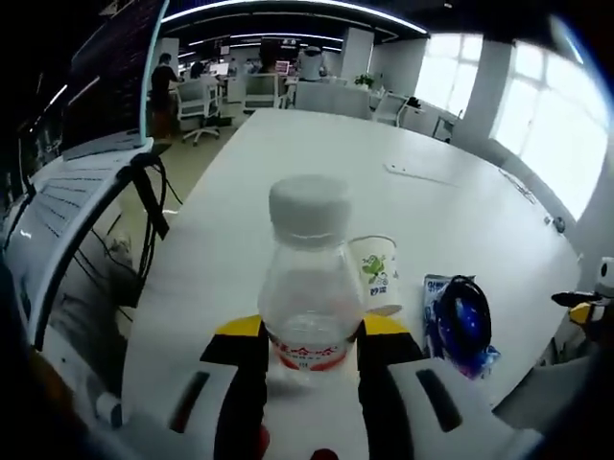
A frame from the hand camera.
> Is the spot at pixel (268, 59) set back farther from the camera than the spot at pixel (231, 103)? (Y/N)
N
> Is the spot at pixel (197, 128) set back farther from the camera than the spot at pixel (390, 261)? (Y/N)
Y
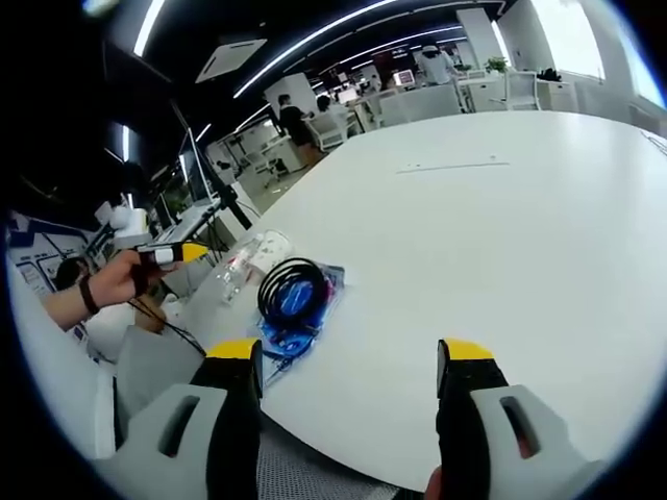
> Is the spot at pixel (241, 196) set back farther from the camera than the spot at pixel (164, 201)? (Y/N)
Y
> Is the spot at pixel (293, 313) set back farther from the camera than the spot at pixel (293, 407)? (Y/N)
Y
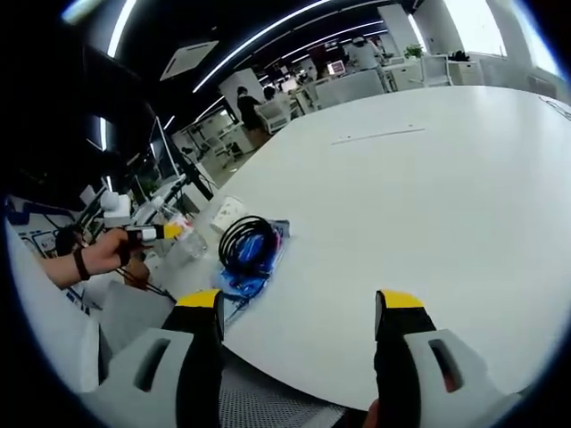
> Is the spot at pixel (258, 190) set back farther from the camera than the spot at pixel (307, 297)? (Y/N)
Y
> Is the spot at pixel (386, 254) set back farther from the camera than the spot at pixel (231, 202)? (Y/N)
N
